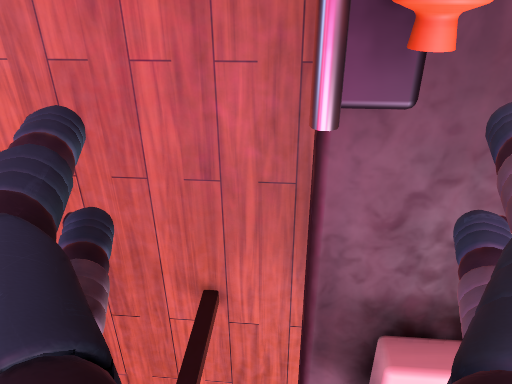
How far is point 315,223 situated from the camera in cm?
38.1

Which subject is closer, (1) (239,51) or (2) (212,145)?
(1) (239,51)

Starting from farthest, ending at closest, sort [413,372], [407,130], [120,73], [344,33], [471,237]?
[120,73] > [413,372] > [407,130] > [344,33] > [471,237]

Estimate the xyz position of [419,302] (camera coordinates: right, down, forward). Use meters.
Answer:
(0.168, 0.114, 0.412)

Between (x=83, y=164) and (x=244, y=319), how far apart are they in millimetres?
826

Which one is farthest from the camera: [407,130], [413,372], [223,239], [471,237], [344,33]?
[223,239]

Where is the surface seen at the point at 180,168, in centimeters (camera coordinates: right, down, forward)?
(-23.9, -7.4, 126.8)

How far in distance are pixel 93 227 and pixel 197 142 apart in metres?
1.110

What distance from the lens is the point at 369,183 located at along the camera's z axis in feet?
1.155

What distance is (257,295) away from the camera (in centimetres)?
150.0

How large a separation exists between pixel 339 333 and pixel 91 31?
3.377 feet

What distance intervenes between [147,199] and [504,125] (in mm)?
1306

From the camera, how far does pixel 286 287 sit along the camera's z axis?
1468 millimetres

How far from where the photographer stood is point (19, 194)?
7.8cm

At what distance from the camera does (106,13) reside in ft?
3.487

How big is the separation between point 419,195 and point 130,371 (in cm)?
178.6

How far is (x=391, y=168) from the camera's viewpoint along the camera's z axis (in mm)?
343

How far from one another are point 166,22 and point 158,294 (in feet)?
3.222

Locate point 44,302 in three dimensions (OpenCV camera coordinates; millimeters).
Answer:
(-28, 15, 54)

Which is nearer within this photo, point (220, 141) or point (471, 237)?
point (471, 237)

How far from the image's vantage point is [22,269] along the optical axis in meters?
0.058

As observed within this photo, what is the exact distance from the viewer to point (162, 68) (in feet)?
3.675

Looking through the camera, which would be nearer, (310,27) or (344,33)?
(344,33)
